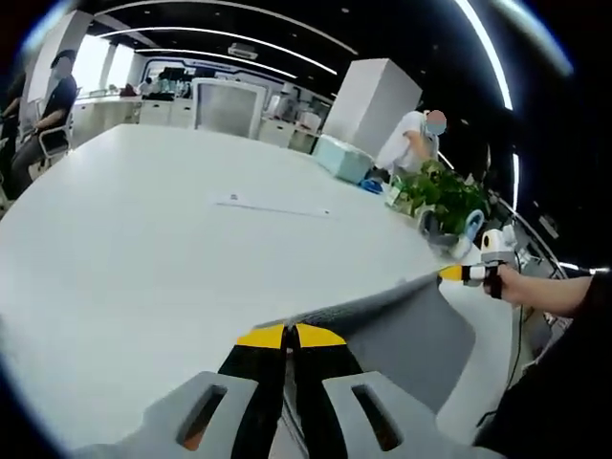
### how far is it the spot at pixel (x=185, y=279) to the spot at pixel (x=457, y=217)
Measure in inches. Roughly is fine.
About 30 inches apart.

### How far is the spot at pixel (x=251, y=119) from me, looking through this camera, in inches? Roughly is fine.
About 35 inches from the camera.

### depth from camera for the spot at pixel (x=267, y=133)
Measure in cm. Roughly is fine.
Looks like 229 centimeters.

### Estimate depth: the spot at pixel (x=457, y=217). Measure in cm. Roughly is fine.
54 centimeters.

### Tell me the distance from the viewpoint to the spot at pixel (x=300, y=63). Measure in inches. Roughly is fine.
It's about 169 inches away.

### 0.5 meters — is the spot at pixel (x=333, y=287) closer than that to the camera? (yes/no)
yes

